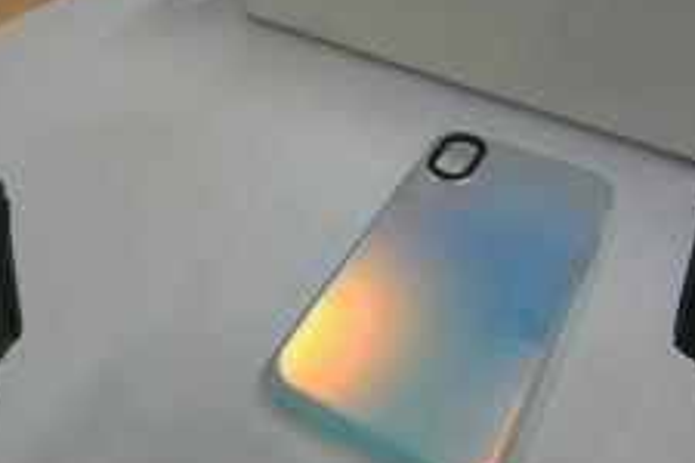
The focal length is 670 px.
width of the frosted phone case, in millimetres? Answer: 74 mm.
